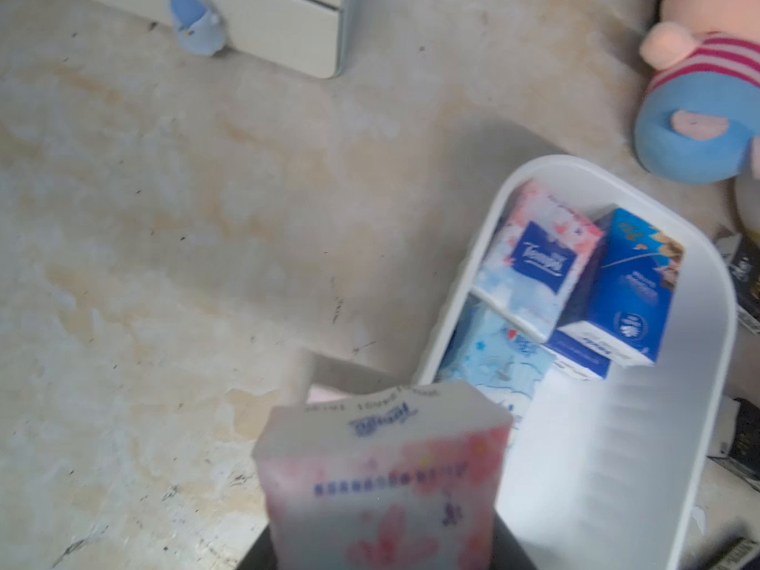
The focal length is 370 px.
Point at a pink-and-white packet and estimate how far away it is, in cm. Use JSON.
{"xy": [382, 495], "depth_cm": 6.5}
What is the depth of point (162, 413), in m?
0.218
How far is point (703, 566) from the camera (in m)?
0.270
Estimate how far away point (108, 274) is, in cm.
22.1
